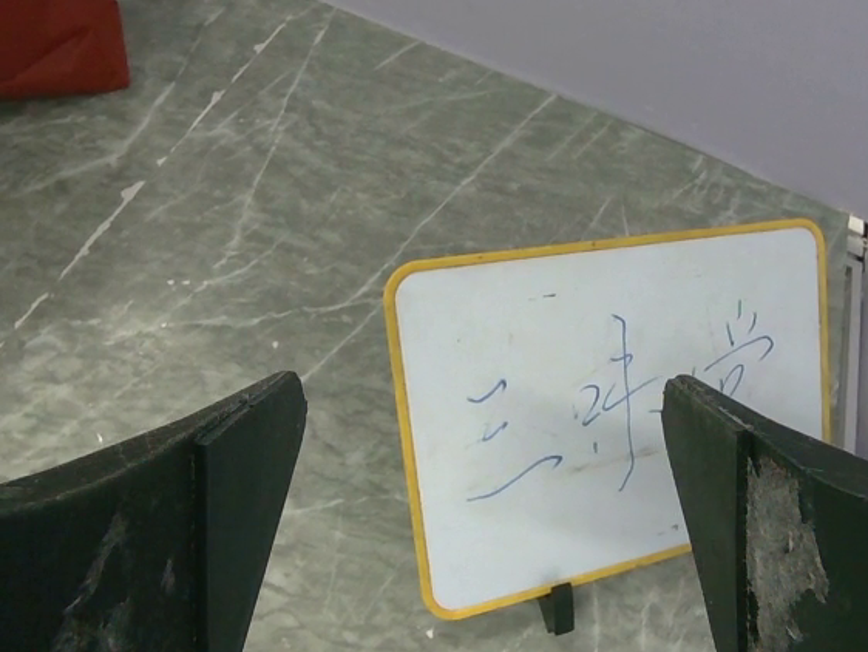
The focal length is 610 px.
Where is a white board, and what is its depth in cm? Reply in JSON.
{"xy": [536, 354], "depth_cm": 35.6}
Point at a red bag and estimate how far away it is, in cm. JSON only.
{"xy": [64, 45], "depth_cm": 46.9}
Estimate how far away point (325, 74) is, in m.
0.573
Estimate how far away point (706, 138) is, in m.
0.613
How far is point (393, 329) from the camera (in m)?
0.329
